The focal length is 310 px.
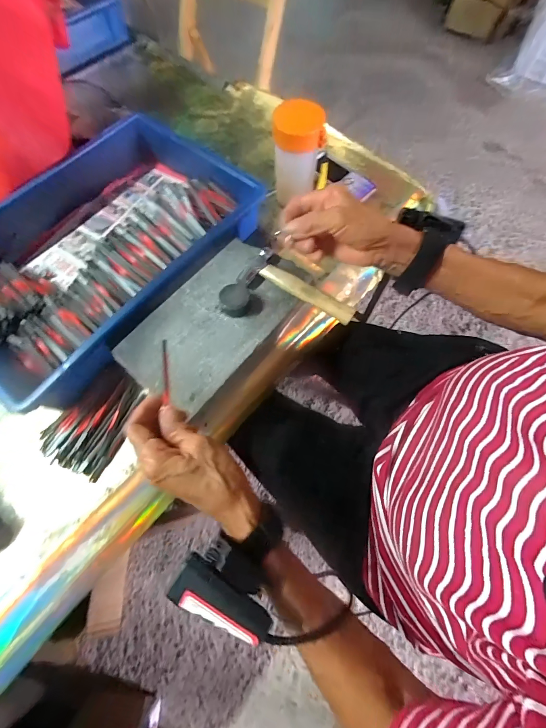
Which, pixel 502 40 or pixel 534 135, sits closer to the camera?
pixel 534 135

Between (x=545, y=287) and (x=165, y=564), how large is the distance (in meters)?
0.939

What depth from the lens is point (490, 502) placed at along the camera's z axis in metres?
0.202

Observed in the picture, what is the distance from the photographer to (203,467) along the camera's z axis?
234 millimetres

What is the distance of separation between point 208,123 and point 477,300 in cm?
60.8

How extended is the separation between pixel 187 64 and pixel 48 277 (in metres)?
0.573

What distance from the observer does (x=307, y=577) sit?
240 mm

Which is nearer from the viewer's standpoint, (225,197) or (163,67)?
(225,197)

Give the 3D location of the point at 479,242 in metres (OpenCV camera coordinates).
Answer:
(0.773, -0.456, 1.176)

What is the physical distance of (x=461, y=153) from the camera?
1367mm

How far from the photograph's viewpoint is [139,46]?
2.241ft

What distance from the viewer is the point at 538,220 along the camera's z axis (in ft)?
3.967

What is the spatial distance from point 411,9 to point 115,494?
2608 mm

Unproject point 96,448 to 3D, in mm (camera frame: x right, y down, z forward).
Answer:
(-214, 102, 380)

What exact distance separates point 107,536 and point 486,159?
6.000 feet

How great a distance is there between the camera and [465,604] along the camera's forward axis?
0.194 meters

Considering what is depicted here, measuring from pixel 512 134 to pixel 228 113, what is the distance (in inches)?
58.91

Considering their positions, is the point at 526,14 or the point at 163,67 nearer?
the point at 163,67

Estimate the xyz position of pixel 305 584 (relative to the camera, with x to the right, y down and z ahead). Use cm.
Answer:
(2.5, 16.6, 23.6)

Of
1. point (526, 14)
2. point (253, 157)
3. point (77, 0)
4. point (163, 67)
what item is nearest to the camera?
point (253, 157)

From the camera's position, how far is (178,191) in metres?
0.458

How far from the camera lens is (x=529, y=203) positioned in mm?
1236

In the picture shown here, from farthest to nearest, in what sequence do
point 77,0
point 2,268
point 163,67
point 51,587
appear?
point 77,0, point 163,67, point 2,268, point 51,587
